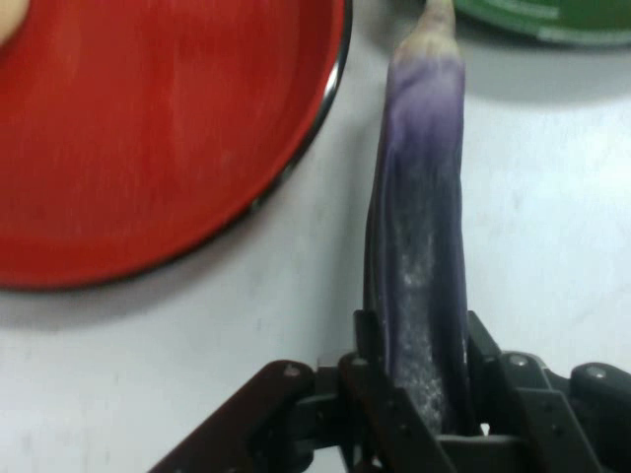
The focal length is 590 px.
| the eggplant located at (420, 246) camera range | 174 mm |
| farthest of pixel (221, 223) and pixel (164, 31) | pixel (164, 31) |
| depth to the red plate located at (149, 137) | 268 mm |
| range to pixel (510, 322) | 247 mm |
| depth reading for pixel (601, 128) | 260 mm |
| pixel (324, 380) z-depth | 138 mm |
